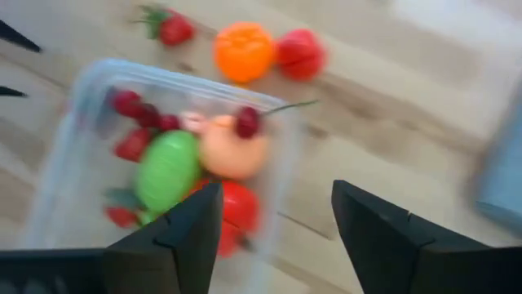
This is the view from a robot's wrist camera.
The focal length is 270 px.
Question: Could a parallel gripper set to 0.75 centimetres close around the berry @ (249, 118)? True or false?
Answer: false

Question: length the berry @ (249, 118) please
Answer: 2.6 centimetres

